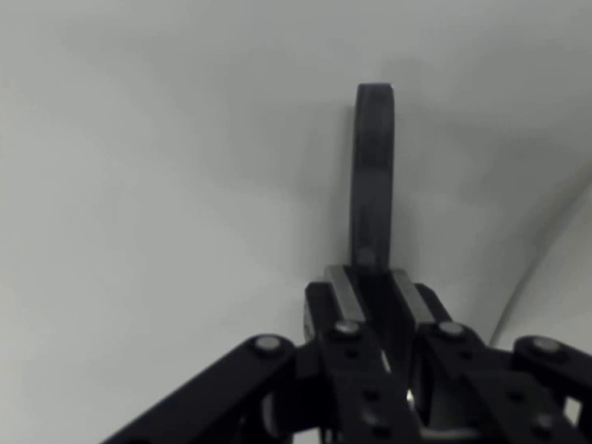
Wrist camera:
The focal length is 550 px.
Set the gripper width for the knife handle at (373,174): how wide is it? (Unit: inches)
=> 0.5 in.
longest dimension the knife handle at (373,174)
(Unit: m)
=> 0.053 m.
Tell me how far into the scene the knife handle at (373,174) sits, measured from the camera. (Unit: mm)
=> 157 mm.
